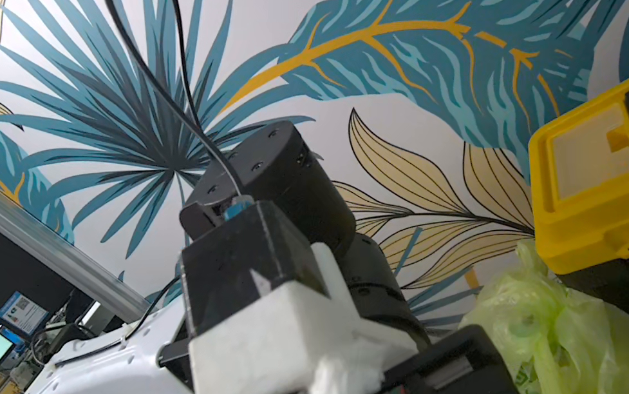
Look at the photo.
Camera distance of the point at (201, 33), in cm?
53.0 cm
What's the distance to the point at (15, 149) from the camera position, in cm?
63.4 cm
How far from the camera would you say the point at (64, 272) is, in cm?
70.9 cm
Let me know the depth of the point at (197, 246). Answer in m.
0.115 m
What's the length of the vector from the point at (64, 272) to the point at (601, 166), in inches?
29.5 in
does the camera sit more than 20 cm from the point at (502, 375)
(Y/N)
N
